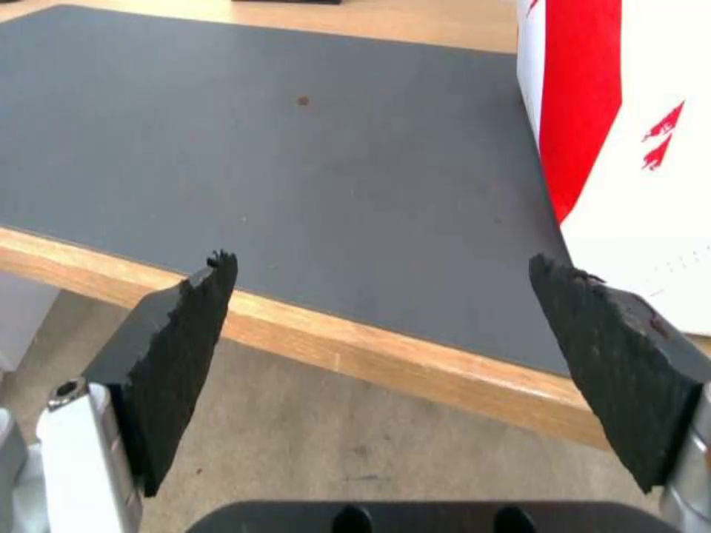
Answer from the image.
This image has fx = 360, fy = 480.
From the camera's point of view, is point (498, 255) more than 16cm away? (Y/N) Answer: Y
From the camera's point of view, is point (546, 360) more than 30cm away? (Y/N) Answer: N
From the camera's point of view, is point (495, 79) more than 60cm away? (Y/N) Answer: N
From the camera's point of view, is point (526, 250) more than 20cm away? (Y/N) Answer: Y
